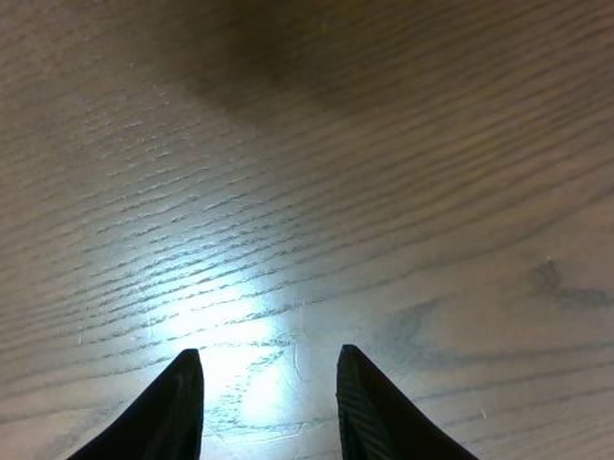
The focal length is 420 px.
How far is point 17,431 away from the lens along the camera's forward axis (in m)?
0.19

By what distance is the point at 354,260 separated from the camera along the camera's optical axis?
7.52 inches

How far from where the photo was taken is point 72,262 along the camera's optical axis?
0.569 feet

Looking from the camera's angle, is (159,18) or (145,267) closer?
(159,18)

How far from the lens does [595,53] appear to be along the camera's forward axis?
0.582 feet

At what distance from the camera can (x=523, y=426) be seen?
0.23 meters

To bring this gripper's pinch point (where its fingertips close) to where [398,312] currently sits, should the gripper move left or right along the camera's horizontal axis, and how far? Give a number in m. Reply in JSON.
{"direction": "right", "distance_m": 0.052}

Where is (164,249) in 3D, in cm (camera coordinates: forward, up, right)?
(17.7, -0.9, -6.3)

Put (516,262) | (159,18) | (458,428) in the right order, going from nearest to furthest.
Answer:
1. (159,18)
2. (516,262)
3. (458,428)

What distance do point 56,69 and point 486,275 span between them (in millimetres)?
205

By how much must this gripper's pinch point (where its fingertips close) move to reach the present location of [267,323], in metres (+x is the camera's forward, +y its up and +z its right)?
(0.100, -0.010, -0.009)

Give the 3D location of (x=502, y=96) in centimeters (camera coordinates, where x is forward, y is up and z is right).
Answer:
(17.8, 5.5, 8.0)

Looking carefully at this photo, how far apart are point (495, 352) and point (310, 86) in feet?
0.52

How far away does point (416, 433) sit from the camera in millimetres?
63

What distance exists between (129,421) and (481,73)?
17.5cm

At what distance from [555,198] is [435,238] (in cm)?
5.6

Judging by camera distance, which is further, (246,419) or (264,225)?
(246,419)

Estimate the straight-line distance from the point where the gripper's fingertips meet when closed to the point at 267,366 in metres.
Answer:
0.11

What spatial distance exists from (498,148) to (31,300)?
216 millimetres

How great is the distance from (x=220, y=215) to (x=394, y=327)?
0.10 meters

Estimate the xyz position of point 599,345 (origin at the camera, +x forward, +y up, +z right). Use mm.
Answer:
(222, -58, 146)

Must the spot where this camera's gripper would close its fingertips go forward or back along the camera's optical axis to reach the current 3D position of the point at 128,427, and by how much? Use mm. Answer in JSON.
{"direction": "back", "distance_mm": 35}

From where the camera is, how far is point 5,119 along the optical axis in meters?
0.15

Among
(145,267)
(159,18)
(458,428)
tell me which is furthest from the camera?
(458,428)

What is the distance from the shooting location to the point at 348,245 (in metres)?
0.19

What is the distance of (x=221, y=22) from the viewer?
6.08 inches
